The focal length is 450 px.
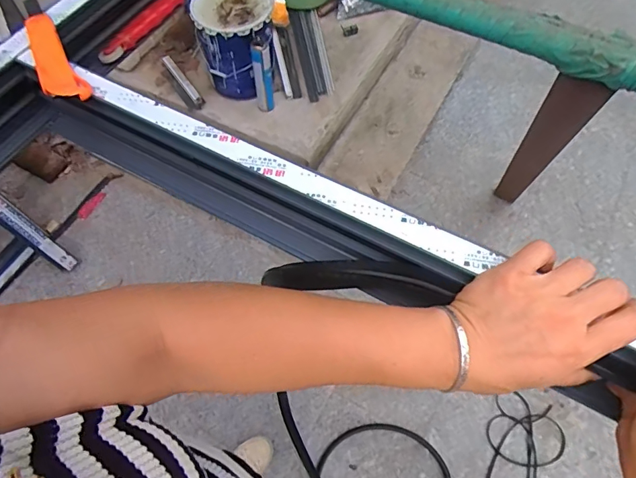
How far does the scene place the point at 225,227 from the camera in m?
1.655

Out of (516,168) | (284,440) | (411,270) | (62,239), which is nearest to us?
(411,270)

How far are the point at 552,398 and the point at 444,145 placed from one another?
992mm

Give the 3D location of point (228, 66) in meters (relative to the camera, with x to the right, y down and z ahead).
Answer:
(-0.326, -0.630, 1.621)

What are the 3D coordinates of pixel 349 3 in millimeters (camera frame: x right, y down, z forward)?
(140, -1055, 2018)

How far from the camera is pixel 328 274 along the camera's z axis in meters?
0.417

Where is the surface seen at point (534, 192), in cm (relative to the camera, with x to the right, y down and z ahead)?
(82.4, -17.7, 177.8)

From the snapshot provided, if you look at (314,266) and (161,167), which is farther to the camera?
(161,167)

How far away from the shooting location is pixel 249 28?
4.992 feet

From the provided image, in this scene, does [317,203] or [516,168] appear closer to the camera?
[317,203]

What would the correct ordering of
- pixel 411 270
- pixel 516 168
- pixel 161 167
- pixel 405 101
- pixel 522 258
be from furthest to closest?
pixel 405 101 > pixel 516 168 > pixel 161 167 > pixel 411 270 > pixel 522 258

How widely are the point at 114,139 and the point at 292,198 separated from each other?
0.262m

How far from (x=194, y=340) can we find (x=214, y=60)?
153.1 cm

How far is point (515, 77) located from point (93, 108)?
199.5 cm

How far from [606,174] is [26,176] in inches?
96.18

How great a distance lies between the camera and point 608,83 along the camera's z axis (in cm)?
63.5

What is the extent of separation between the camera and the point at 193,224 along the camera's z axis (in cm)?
167.7

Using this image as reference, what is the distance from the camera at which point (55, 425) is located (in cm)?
23.5

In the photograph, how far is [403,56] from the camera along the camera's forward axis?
2.103 metres

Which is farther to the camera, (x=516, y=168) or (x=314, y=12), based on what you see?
(x=314, y=12)

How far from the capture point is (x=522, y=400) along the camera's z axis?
142.4 centimetres

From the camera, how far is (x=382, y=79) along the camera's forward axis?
1.997 m

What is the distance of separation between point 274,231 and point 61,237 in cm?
151.0
